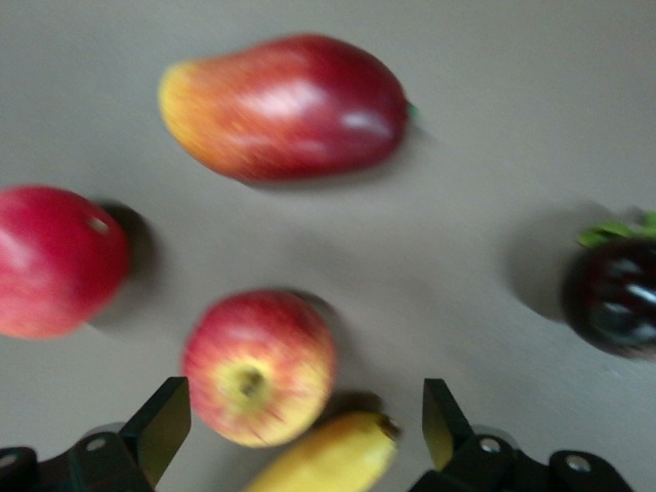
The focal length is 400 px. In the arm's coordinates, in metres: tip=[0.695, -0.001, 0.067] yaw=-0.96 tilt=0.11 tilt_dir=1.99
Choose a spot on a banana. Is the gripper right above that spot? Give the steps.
Banana: at (344, 455)
Where the gripper would land: (309, 391)
Offset right in the picture ≈ 0.012 m
Offset up in the picture ≈ -0.050 m
Picture right, in the arm's axes = (cos(yaw), sin(yaw)) = (cos(-0.96), sin(-0.96)) = (0.574, -0.819)
Picture up, in the arm's axes = (-sin(yaw), cos(yaw)) = (0.819, 0.574)
Move = offset right × picture right + offset up × picture up = 0.012 × (0.574, -0.819) + (-0.050) × (0.819, 0.574) = (-0.034, -0.039) m
New position = tip + move = (0.695, -0.001) + (-0.034, -0.039) = (0.661, -0.040) m
Length of the move = √((-0.034)² + (-0.039)²) = 0.052 m
Lined up (within 0.02 m)? 0.052 ≥ 0.02, so no
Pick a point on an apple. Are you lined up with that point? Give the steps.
Apple: at (258, 358)
Where the gripper would land: (309, 391)
Offset right in the picture ≈ -0.021 m
Offset up in the picture ≈ 0.015 m
Picture right, in the arm's axes = (cos(yaw), sin(yaw)) = (cos(-0.96), sin(-0.96)) = (0.574, -0.819)
Picture up, in the arm's axes = (-sin(yaw), cos(yaw)) = (0.819, 0.574)
Move = offset right × picture right + offset up × picture up = -0.021 × (0.574, -0.819) + 0.015 × (0.819, 0.574) = (0.000, 0.026) m
New position = tip + move = (0.695, -0.001) + (0.000, 0.026) = (0.695, 0.025) m
Length of the move = √(0.000² + 0.026²) = 0.026 m
Lined up (within 0.02 m)? 0.026 ≥ 0.02, so no
